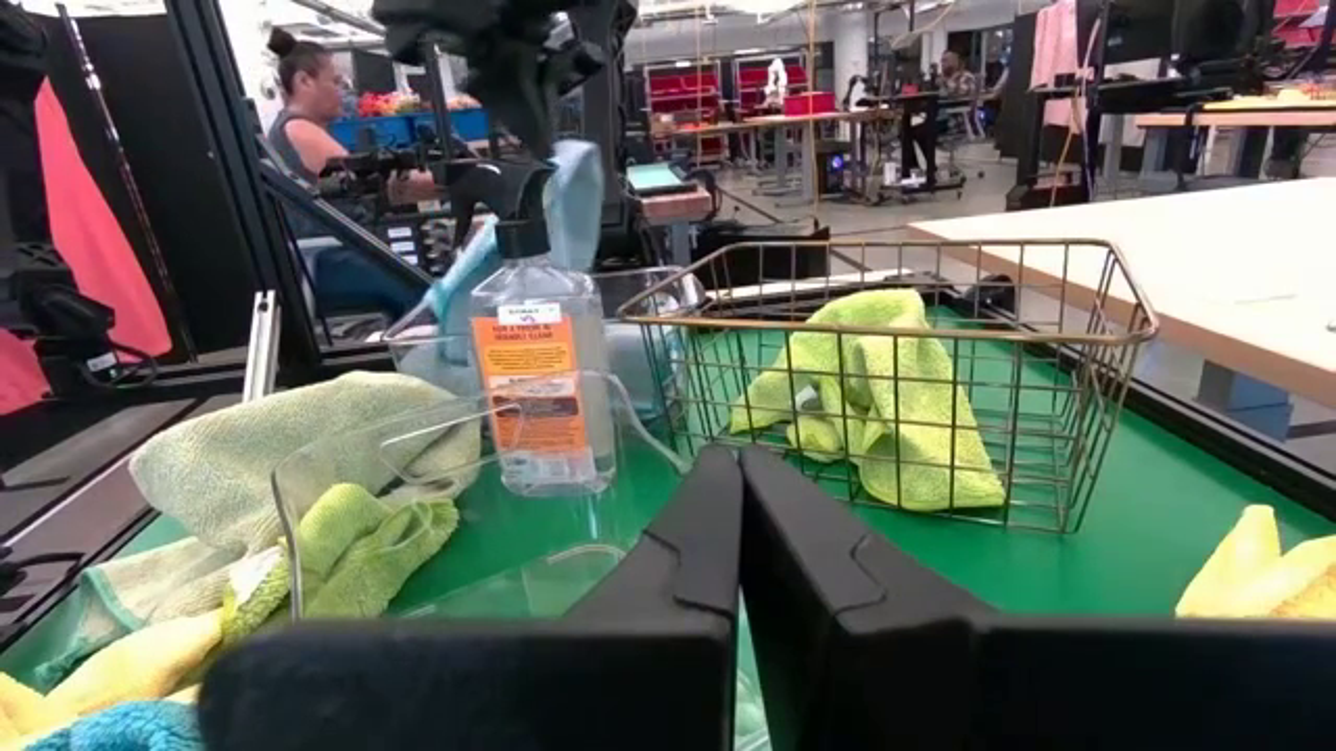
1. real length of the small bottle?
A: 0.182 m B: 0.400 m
A
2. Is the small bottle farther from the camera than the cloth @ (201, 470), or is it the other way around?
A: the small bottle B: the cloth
A
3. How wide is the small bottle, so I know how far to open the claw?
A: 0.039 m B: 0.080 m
B
